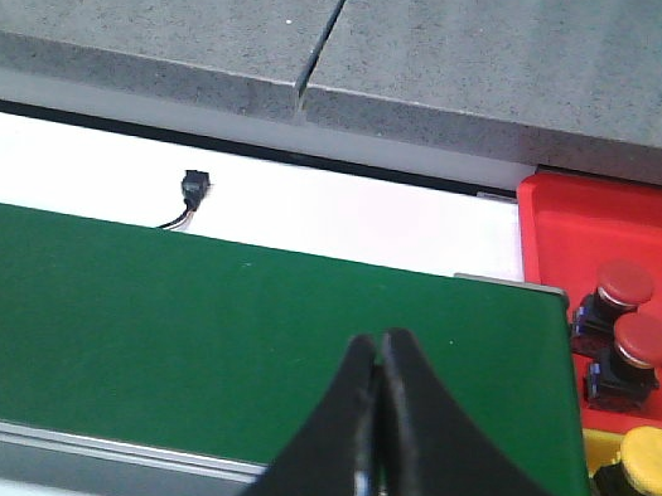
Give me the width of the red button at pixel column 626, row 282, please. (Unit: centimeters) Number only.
3.5
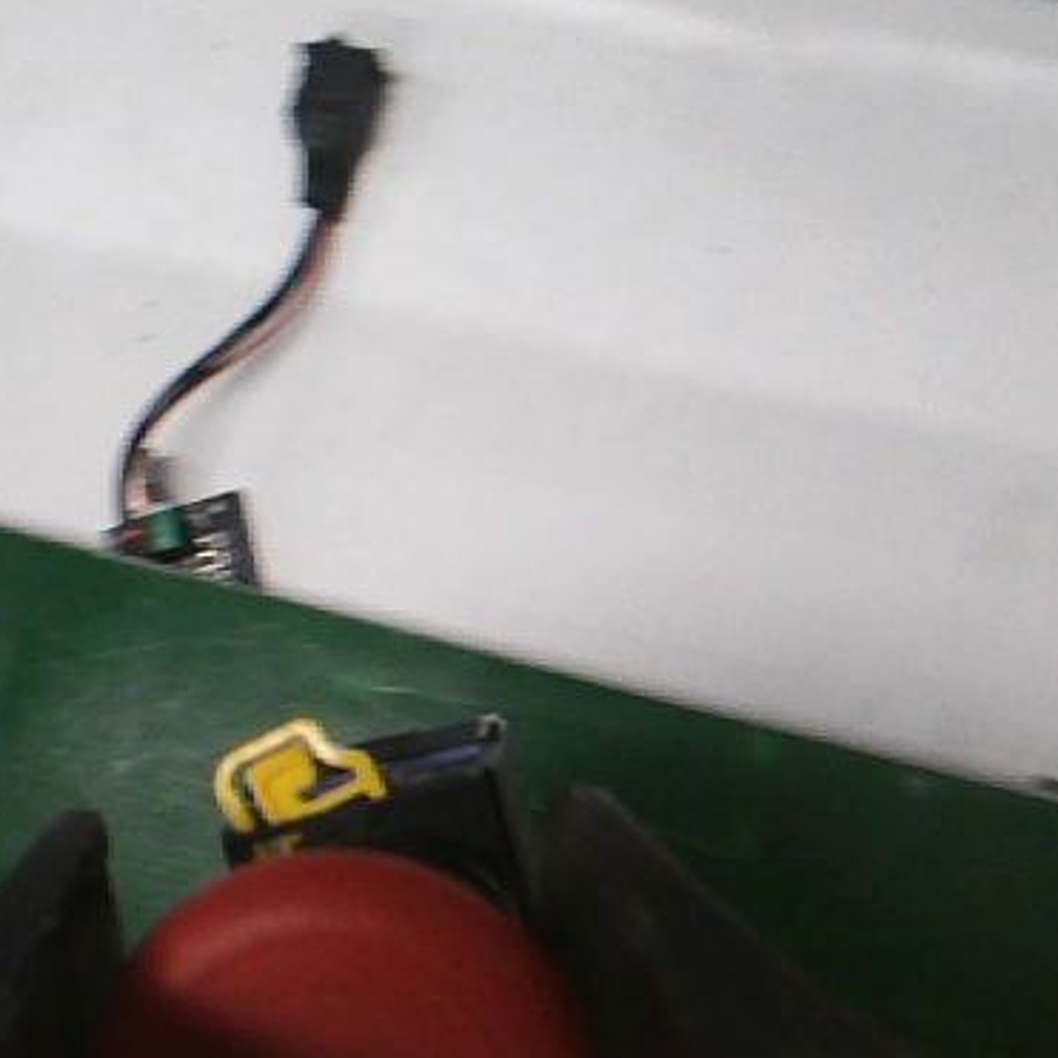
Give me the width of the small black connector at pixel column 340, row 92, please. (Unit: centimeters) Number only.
1.8
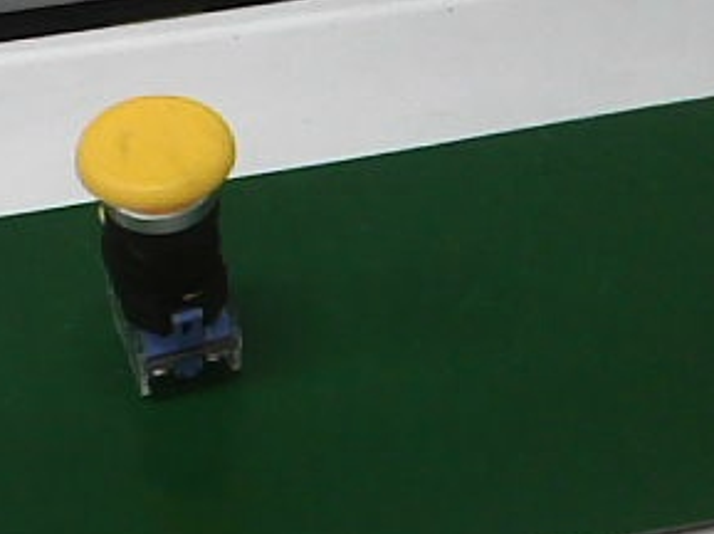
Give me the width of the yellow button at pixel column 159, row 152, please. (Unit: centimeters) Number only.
3.6
